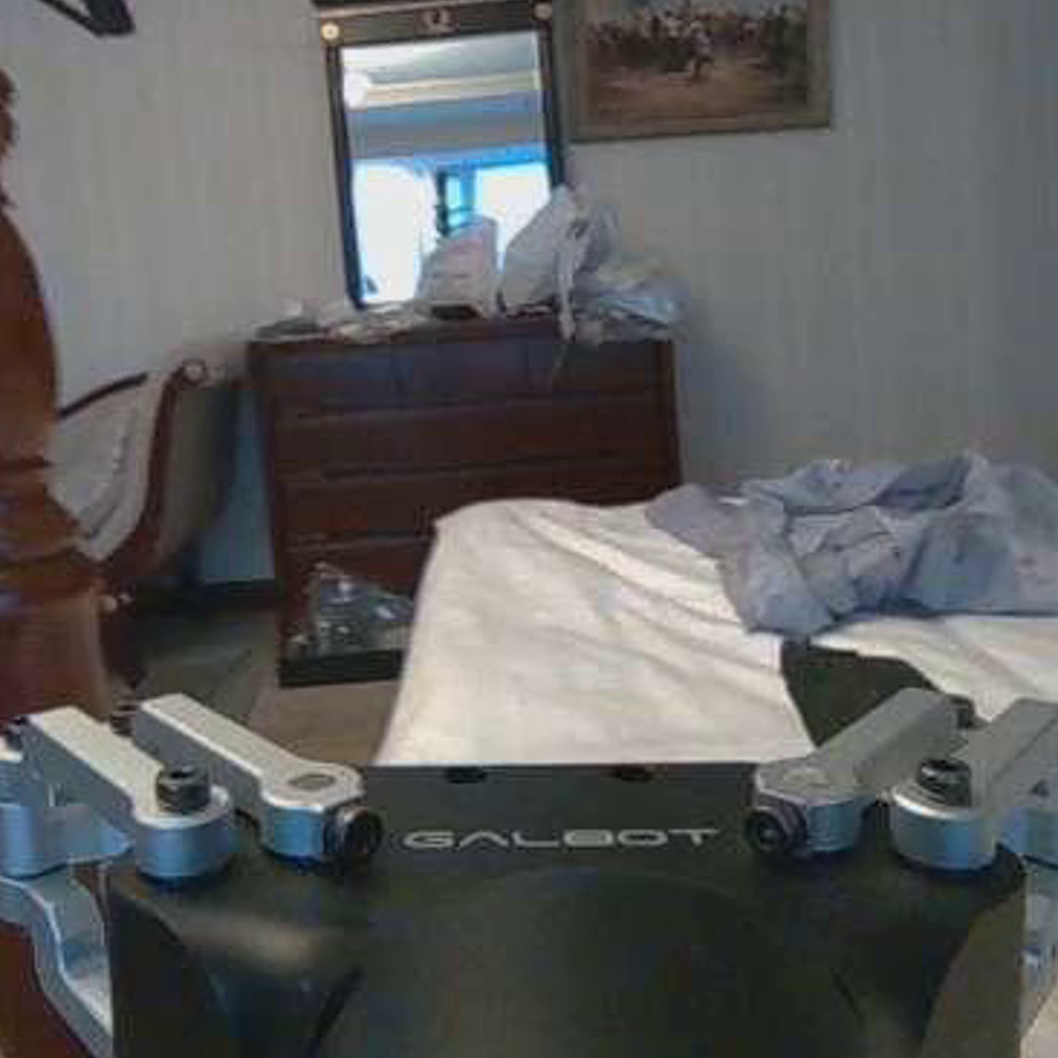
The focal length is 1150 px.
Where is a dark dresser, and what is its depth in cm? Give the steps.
Location: (432, 420)
Endpoints: (271, 491), (675, 438)
Size in pixels = √((675 - 271)² + (491 - 438)²) = 407 px
Physical size ≈ 112.7 cm
Distance from the camera = focal length × physical size / size in pixels = 1150 × 112.7 / 407 = 318.4 cm
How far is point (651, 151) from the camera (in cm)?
357.5
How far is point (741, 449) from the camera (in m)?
3.65
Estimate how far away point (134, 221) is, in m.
3.62
